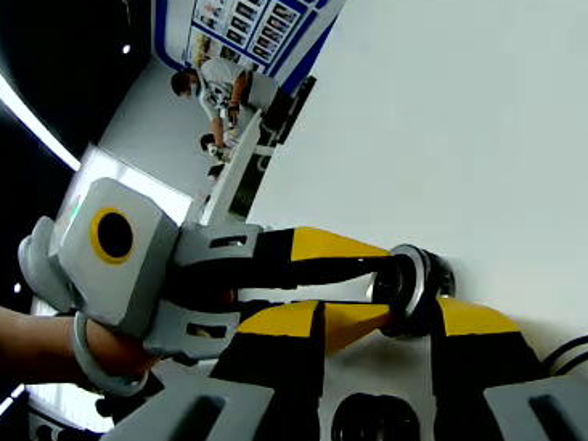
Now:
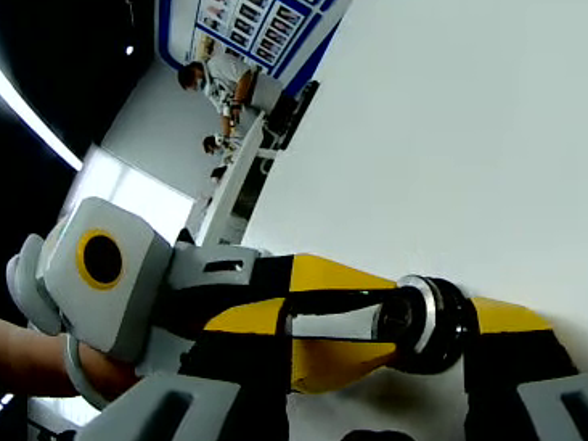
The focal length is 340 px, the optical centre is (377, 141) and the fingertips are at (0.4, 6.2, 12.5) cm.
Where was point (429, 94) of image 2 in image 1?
[422, 81]
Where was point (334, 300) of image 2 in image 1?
[332, 268]
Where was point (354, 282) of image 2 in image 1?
[350, 250]
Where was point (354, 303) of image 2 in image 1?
[350, 272]
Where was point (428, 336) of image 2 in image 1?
[417, 299]
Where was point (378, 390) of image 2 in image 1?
[374, 354]
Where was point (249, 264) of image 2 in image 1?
[253, 239]
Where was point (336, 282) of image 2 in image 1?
[334, 251]
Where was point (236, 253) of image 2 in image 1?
[241, 229]
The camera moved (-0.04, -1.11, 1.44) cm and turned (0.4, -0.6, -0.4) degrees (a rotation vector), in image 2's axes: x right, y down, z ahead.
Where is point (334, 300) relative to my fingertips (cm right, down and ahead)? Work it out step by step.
In image 1: (332, 268)
Lens distortion: too large to triangulate
Estimated depth ≈ 13.4 cm
Right of the camera ≈ -1.8 cm
Down from the camera ≈ 6.8 cm
From the fingertips = (right, down, depth) - fingertips = (-1.8, 6.8, 13.4) - (0.4, 6.2, 12.5) = (-2.2, 0.6, 0.9) cm
Is that point where the fingertips would close? maybe
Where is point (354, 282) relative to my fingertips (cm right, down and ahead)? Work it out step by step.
In image 1: (350, 250)
Lens distortion: too large to triangulate
Estimated depth ≈ 13.4 cm
Right of the camera ≈ -1.0 cm
Down from the camera ≈ 5.9 cm
From the fingertips = (right, down, depth) - fingertips = (-1.0, 5.9, 13.4) - (0.4, 6.2, 12.5) = (-1.4, -0.3, 0.9) cm
Is that point where the fingertips would close? maybe
